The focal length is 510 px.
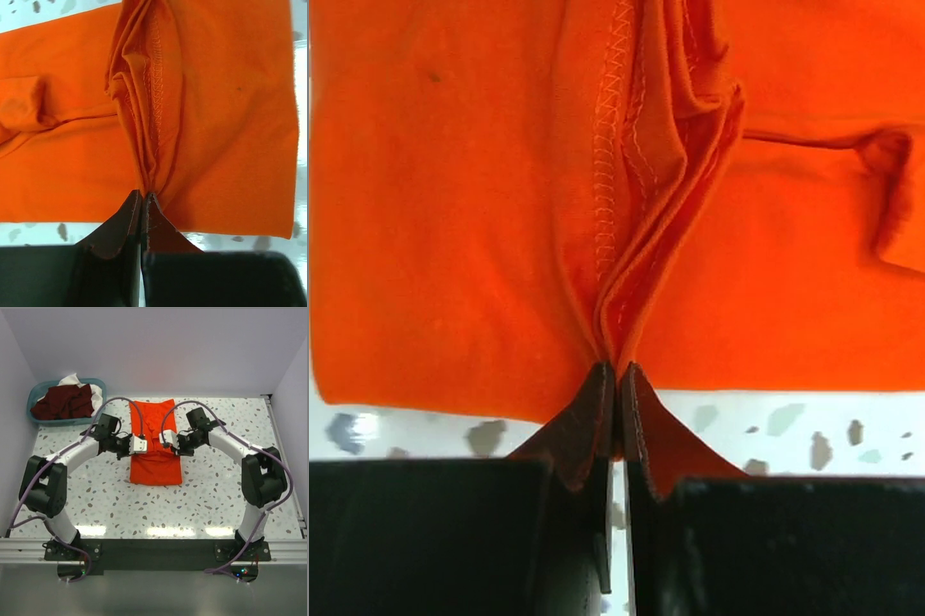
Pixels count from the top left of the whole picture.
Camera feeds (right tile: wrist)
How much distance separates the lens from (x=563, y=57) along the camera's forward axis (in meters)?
0.16

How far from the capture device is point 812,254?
22.0 cm

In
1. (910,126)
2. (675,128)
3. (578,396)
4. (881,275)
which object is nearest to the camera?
(578,396)

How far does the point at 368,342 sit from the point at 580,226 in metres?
0.09

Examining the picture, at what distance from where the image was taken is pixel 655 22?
14.9cm

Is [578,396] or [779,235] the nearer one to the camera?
[578,396]

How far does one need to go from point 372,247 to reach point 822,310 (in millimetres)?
185

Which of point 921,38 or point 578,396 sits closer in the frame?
point 578,396

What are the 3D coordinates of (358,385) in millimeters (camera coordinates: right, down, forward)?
(-97, 29, 189)

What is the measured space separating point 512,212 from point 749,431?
0.15m

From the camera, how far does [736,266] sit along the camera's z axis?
0.21m

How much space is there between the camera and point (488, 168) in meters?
0.18

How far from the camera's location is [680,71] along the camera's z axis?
6.02 inches

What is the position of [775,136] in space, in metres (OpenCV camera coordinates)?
(0.065, -0.070, 0.206)

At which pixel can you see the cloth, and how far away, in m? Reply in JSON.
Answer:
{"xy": [631, 276], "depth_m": 0.157}

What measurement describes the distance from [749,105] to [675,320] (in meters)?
0.09

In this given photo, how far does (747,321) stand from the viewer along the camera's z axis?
0.716 feet

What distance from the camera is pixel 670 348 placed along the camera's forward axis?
214 mm
